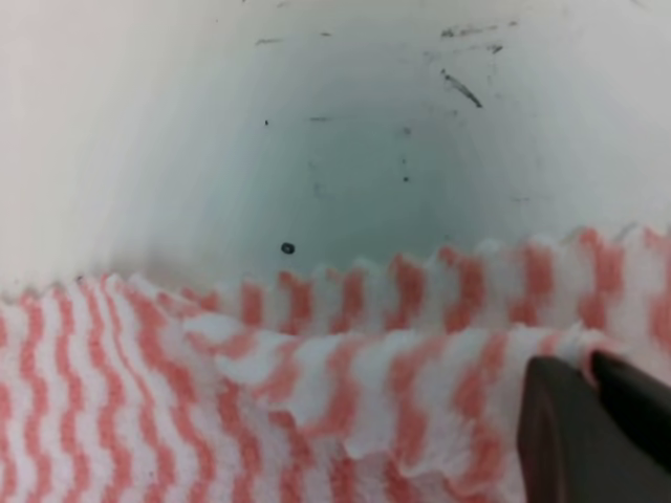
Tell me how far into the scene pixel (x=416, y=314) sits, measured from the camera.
149 mm.
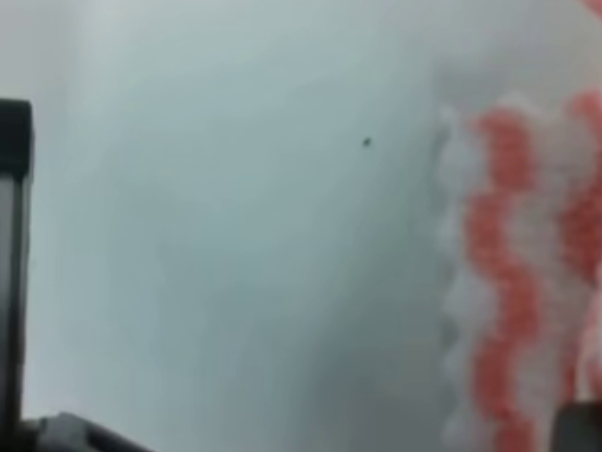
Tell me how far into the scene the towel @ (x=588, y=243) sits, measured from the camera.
144 mm.
